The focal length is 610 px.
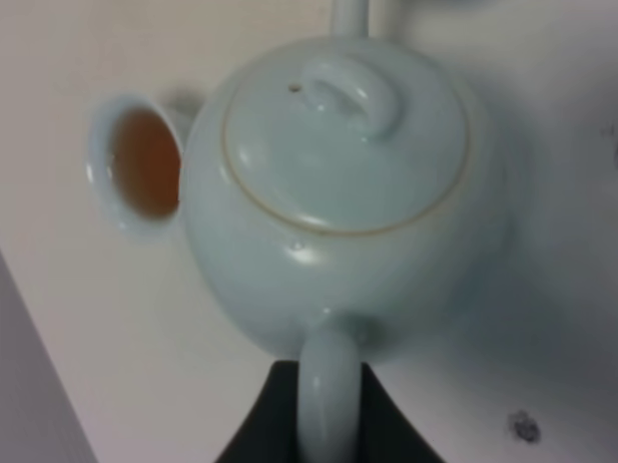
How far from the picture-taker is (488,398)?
0.720 ft

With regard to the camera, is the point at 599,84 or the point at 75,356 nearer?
the point at 599,84

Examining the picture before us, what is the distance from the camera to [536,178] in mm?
187

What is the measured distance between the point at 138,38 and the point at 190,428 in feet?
0.652

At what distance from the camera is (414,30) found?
0.195m

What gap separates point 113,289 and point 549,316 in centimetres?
23.1

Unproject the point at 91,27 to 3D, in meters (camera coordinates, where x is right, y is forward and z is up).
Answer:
(-0.102, 0.288, 0.096)

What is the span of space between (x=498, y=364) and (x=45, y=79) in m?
0.264

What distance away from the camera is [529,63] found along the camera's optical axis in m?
0.178

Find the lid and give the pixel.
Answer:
(344, 142)

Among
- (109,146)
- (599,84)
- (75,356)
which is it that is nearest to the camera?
(599,84)

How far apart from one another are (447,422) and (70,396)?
260 millimetres

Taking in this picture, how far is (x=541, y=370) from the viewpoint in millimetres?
206

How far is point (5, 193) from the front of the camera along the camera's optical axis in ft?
1.222

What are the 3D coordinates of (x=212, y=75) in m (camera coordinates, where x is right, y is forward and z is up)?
(-0.040, 0.251, 0.064)

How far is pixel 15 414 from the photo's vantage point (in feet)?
1.498

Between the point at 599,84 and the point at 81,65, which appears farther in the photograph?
the point at 81,65

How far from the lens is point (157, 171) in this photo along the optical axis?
25.1 cm

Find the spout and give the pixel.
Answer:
(350,10)
